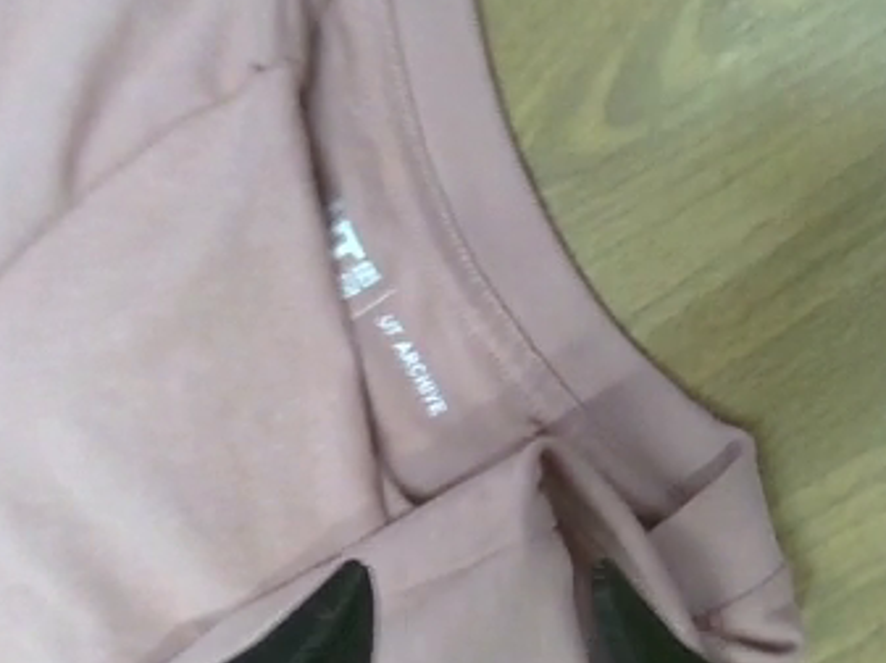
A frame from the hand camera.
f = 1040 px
Is the pink t-shirt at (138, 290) beyond where the jaws end up after a 0.05 m advance along their pointing direction?
[A] No [B] Yes
[B] Yes
How far is the pink t-shirt laterally from where the fingertips are?
[A] right 0.08 m [B] left 0.08 m
[B] left 0.08 m
